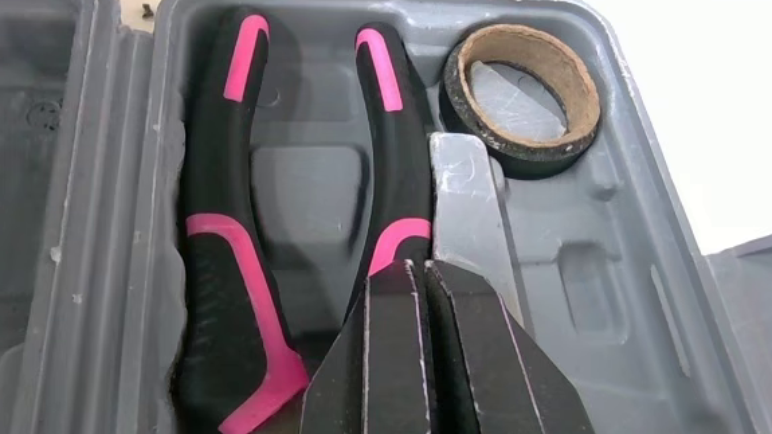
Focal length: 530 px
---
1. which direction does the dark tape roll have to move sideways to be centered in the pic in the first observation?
left
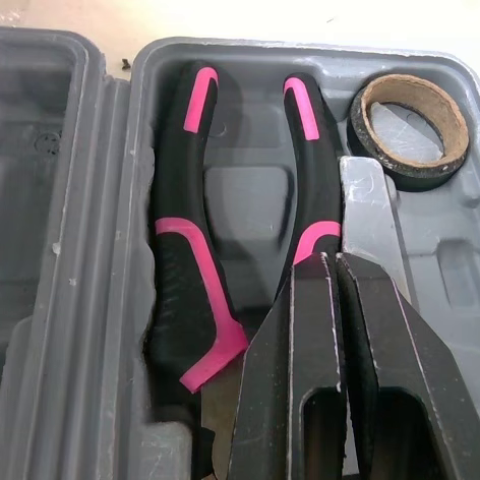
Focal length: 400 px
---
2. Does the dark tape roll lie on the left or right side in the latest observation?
right
